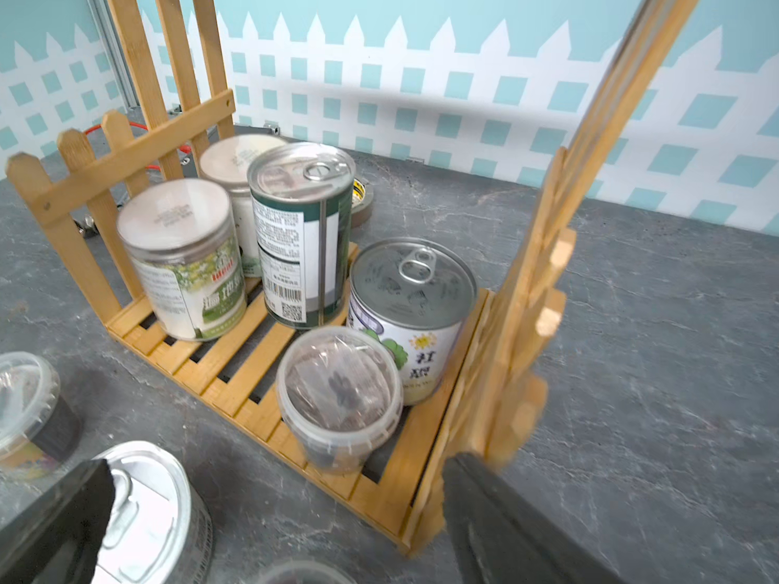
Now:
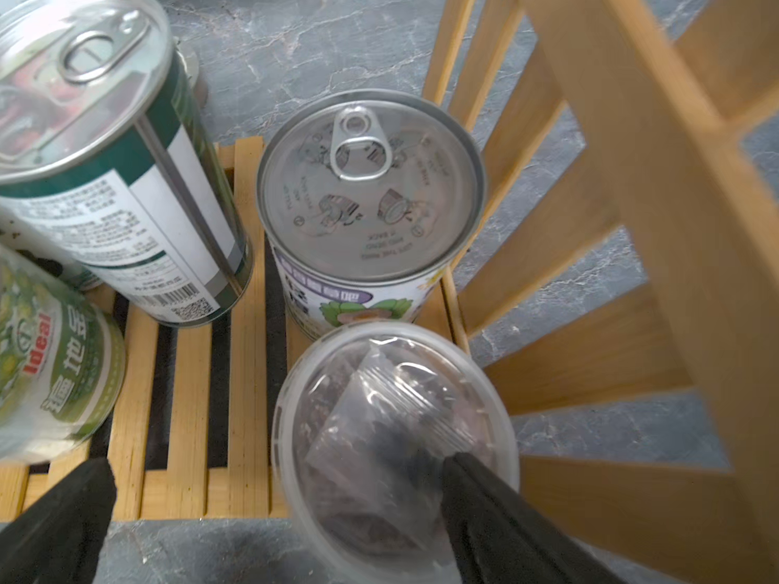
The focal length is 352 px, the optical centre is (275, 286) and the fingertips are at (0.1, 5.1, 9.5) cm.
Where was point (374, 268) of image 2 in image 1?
[391, 316]
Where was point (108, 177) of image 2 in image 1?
[299, 214]
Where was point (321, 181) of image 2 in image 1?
[389, 271]
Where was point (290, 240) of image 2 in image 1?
[358, 285]
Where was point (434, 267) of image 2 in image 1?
[420, 331]
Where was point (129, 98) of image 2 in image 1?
[322, 191]
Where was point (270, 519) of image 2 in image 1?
[264, 447]
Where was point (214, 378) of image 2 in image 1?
[278, 358]
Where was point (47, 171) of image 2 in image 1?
[280, 200]
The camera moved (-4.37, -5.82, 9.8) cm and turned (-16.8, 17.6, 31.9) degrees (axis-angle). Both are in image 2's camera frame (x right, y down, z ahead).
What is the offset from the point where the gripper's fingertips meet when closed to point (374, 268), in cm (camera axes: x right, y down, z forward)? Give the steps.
Same point in image 1: (391, 316)
Lens distortion: small
Without the rotation = (391, 316) rotated by (16.8, -17.6, -31.9) degrees = (256, 181)
Parallax in x = 256 - 374 = -118 px
Pixels from centre = 256 - 275 = -19 px
Depth = (focal length * move right - pixels from centre * move ahead) / parallax = (352 * (-4.37) - (-19) * 9.8) / (-118) = (-1538.24 - (-186.2)) / (-118) = -1352.04 / (-118) = 11.5 cm
Right of the camera = (x - centre x) * depth / focal length = (374 - 275) * 11.5 / 352 = 3.2 cm
Down from the camera = (y - centre y) * depth / focal length = (268 - 286) * 11.5 / 352 = -0.6 cm
From the fingertips = (right, down, depth) - fingertips = (3.2, -0.6, 11.5) - (0.1, 5.1, 9.5) = (3.1, -5.7, 2.0) cm
Between the fingers? no
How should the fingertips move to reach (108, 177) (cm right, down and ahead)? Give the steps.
Same point in image 1: (299, 214)
Lens distortion: small
Without the rotation = (299, 214) rotated by (16.8, -17.6, -31.9) degrees = (110, 125)
Parallax in y = 125 - 177 = -52 px
Pixels from centre = 125 - 286 = -161 px
Depth = (focal length * move down - pixels from centre * move ahead) / parallax = (352 * (-5.82) - (-161) * 9.8) / (-52) = (-2048.64 - (-1577.8)) / (-52) = -470.84 / (-52) = 9.1 cm
Right of the camera ~ -4.3 cm
Down from the camera ~ -2.6 cm
From the fingertips = (right, down, depth) - fingertips = (-4.3, -2.6, 9.1) - (0.1, 5.1, 9.5) = (-4.4, -7.7, -0.4) cm
Between the fingers? no
